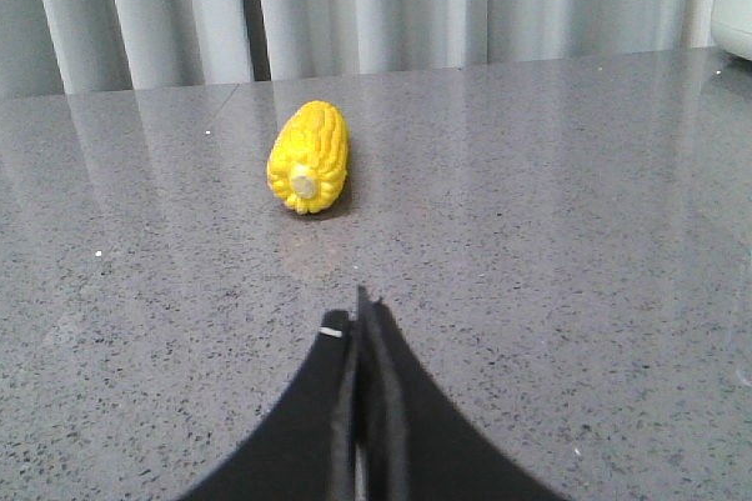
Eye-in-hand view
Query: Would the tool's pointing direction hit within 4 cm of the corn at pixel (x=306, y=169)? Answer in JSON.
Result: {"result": false}
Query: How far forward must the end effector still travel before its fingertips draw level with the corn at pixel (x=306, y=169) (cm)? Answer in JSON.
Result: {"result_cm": 25.8}
